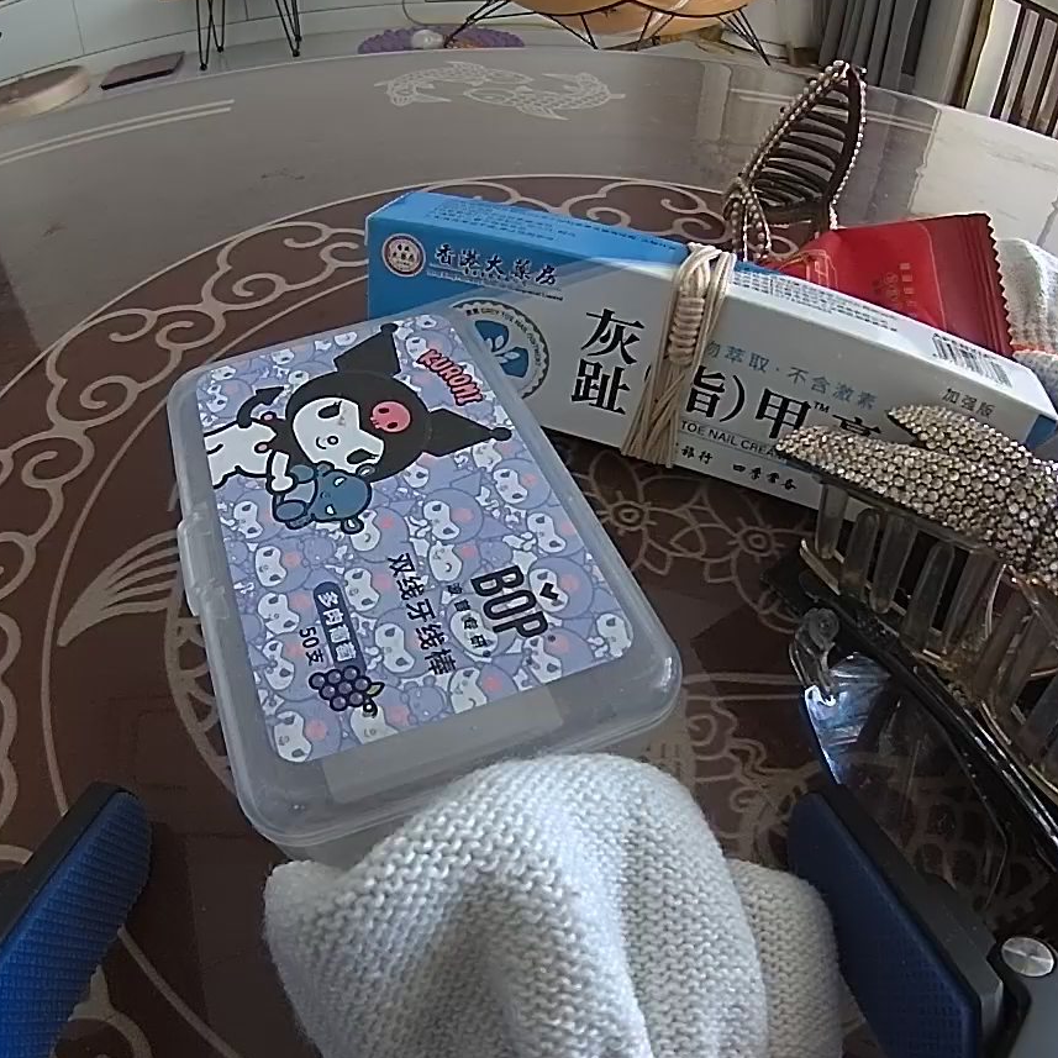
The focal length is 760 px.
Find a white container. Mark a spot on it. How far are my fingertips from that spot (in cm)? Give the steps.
Where the fingertips would meet: pixel (461, 771), depth ~ 13.1 cm
White container: pixel (410, 595), depth ~ 11.8 cm
Forward = object depth - fingertip depth = 11.8 - 13.1 = -1.3 cm
Right of the fingertips ~ -0.8 cm
Down from the fingertips ~ -3.1 cm
Distance = sqrt(forward**2 + right**2 + down**2) = sqrt((-1.3)**2 + (-0.8)**2 + (-3.1)**2) = 3.5 cm
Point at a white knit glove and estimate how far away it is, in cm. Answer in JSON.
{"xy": [595, 1014], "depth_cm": 6.7}
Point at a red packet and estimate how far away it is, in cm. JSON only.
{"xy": [931, 273], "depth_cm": 14.7}
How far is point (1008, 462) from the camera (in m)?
0.101
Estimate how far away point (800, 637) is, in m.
0.136
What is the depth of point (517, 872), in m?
0.075
